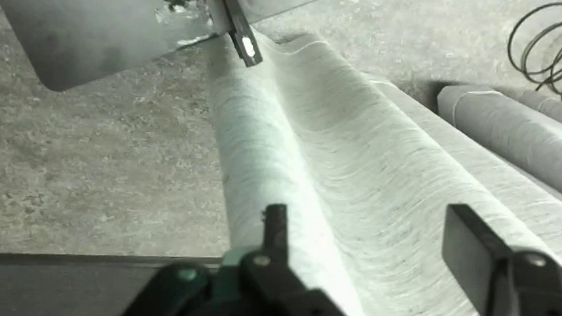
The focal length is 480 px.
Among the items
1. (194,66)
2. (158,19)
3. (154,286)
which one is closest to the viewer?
(154,286)

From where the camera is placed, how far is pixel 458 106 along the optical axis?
48.97 inches

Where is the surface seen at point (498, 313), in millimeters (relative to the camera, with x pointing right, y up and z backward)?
(59, -42, -131)

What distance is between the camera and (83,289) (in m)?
1.480

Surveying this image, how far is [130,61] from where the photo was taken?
49.0 centimetres

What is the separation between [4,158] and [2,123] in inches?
3.98

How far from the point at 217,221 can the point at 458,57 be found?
2.800 ft

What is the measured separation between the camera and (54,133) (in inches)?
51.84

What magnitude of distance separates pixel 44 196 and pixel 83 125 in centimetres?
24.7

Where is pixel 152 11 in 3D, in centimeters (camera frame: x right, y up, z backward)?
(-12.6, 14.4, -47.5)

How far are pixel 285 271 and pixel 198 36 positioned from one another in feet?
1.322

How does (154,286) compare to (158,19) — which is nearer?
(154,286)

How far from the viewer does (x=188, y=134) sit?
136.1 cm

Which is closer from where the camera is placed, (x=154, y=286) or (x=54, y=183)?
(x=154, y=286)

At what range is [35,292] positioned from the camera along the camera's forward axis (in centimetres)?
146.2

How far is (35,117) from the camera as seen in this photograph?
4.254 ft

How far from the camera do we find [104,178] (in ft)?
4.512

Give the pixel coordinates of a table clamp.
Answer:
[236,15]
